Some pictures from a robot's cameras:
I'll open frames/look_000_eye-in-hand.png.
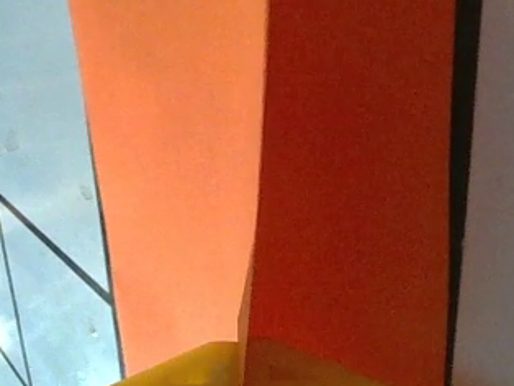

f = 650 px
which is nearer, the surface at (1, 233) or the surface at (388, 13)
The surface at (388, 13)
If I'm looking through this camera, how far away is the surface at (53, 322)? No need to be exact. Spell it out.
Twenty-three centimetres
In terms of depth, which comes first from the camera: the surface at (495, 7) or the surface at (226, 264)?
The surface at (495, 7)
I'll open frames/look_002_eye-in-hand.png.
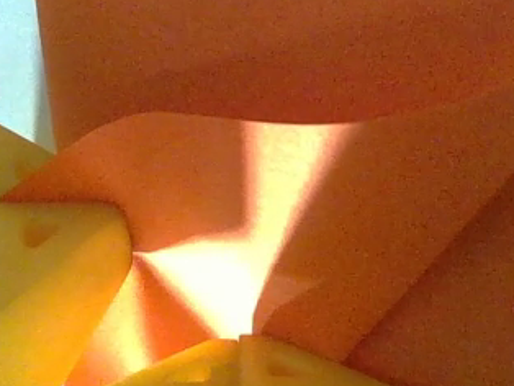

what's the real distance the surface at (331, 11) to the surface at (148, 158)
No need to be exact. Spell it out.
Four centimetres
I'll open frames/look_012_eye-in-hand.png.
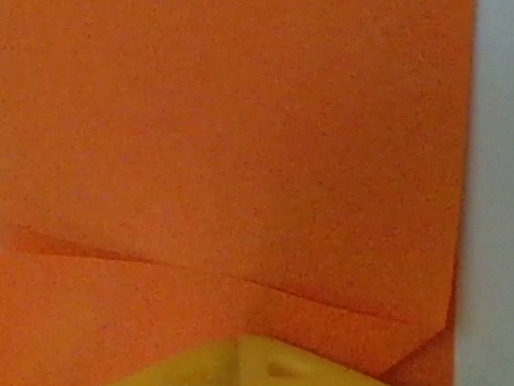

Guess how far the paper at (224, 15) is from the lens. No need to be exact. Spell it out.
Nine centimetres
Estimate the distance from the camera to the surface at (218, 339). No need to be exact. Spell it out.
Ten centimetres
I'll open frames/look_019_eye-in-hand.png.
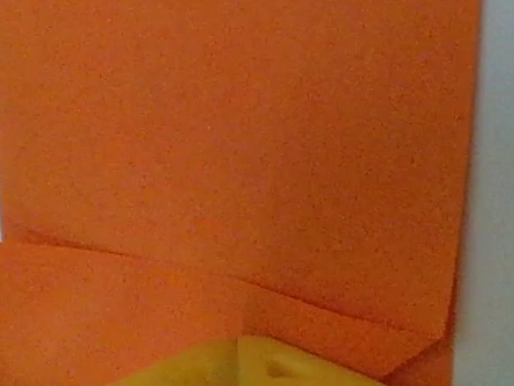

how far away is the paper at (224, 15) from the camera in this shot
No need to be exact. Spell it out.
Nine centimetres
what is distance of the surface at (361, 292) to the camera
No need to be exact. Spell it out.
Eight centimetres
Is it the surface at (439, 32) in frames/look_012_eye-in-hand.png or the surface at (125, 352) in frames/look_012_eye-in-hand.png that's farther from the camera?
The surface at (125, 352) in frames/look_012_eye-in-hand.png
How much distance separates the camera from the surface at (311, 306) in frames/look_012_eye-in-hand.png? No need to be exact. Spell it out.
Nine centimetres
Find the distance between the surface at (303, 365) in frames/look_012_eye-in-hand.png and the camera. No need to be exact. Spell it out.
Eight centimetres
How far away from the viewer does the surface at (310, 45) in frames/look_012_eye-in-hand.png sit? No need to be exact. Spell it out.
Eight centimetres
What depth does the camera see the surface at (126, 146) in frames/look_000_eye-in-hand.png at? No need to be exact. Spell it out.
Fourteen centimetres
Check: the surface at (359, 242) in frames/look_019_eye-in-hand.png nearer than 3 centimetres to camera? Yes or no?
No
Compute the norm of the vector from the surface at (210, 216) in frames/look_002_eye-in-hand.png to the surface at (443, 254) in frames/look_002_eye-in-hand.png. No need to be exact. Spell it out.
Three centimetres
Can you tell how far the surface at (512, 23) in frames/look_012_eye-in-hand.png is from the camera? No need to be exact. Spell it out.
Six centimetres
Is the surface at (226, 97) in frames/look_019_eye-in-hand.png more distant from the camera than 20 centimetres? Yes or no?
No
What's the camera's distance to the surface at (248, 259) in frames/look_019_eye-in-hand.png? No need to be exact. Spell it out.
Nine centimetres
